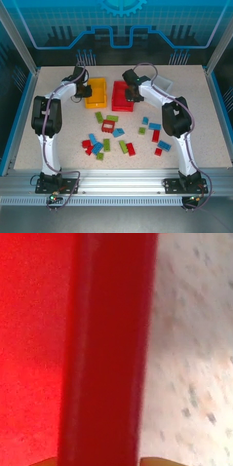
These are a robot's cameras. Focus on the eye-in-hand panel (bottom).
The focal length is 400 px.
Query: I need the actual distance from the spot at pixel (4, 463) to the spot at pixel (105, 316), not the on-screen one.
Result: 4 inches
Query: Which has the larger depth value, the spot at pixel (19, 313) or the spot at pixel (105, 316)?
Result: the spot at pixel (19, 313)
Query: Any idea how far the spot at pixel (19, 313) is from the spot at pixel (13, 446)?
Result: 2 inches
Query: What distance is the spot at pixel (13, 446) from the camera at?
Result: 5 inches
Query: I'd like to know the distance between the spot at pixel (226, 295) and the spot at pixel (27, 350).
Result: 3 inches
